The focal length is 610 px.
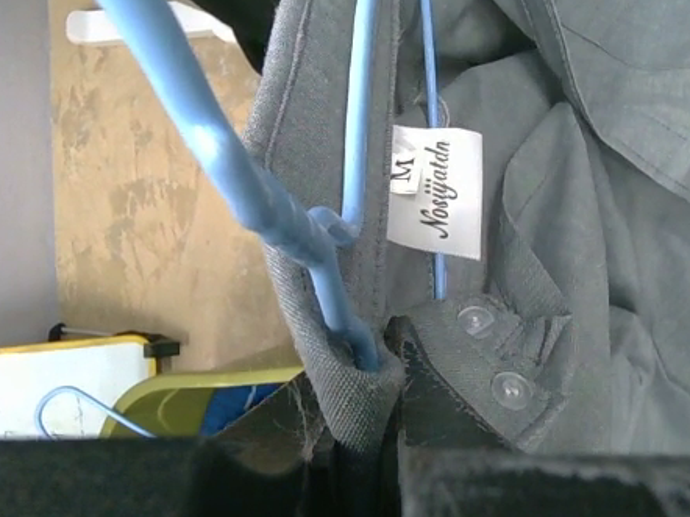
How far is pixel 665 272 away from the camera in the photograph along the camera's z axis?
0.358 metres

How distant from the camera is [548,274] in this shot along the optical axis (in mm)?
238

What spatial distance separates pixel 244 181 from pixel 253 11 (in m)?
0.404

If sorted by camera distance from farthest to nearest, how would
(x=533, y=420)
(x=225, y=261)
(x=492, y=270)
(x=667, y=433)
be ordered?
(x=225, y=261) → (x=667, y=433) → (x=492, y=270) → (x=533, y=420)

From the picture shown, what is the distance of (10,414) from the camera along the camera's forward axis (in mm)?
550

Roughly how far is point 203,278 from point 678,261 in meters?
0.408

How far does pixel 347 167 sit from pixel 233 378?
0.275m

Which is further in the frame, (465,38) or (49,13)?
(49,13)

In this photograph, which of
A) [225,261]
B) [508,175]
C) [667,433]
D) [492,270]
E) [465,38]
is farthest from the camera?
[225,261]

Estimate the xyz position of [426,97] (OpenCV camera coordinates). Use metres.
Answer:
(0.032, -0.062, 0.229)

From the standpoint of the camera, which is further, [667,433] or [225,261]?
[225,261]

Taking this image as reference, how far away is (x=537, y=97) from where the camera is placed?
29.0 centimetres

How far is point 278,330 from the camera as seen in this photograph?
0.557m

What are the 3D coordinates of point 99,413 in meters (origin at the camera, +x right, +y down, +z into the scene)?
(-0.217, 0.137, 0.573)

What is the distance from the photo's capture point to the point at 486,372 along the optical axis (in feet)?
0.570

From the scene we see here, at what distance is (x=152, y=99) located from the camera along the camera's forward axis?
589 millimetres

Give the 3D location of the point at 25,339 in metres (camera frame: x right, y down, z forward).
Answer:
(-0.314, 0.080, 0.640)

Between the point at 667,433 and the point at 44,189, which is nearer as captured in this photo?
the point at 667,433

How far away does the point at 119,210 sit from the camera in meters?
0.618

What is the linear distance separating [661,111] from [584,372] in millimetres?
156

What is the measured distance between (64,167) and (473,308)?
562 mm

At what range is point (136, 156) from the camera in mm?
604

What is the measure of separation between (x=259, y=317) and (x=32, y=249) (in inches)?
10.03
